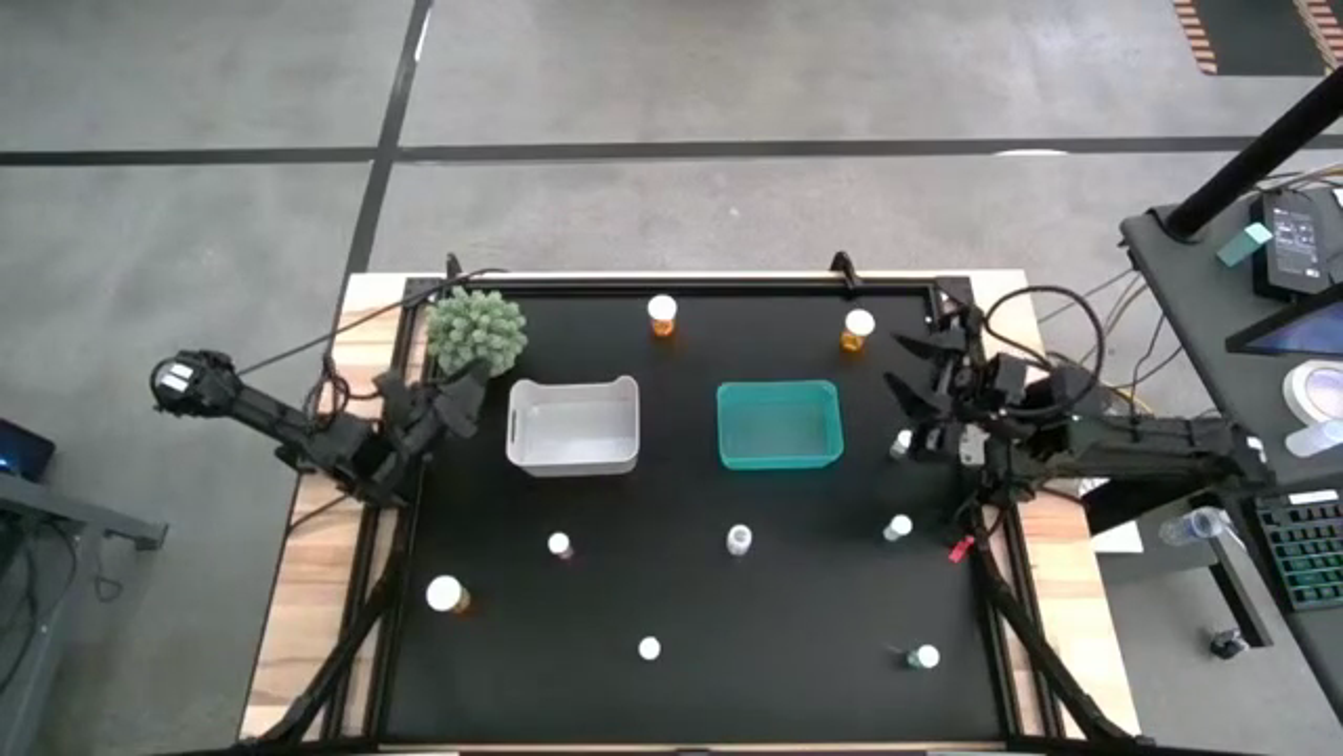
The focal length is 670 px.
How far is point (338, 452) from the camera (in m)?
0.745
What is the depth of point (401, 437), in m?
0.823
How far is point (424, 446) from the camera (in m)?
0.837
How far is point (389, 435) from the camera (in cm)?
83.0
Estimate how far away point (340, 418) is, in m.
0.764
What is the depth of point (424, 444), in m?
0.836
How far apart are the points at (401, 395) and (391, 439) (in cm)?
5.8
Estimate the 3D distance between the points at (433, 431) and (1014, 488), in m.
0.771
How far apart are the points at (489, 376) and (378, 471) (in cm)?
17.6
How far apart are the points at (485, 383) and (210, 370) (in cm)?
33.4
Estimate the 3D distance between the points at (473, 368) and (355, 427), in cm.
18.5
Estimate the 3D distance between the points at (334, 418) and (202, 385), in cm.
19.8
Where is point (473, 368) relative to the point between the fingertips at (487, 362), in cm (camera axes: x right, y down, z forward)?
-2.2, 0.8, 0.8
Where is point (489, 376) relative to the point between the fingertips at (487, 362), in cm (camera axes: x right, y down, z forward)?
0.9, 2.0, -2.1
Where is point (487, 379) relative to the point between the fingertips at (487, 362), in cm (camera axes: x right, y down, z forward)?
0.6, 2.2, -2.3
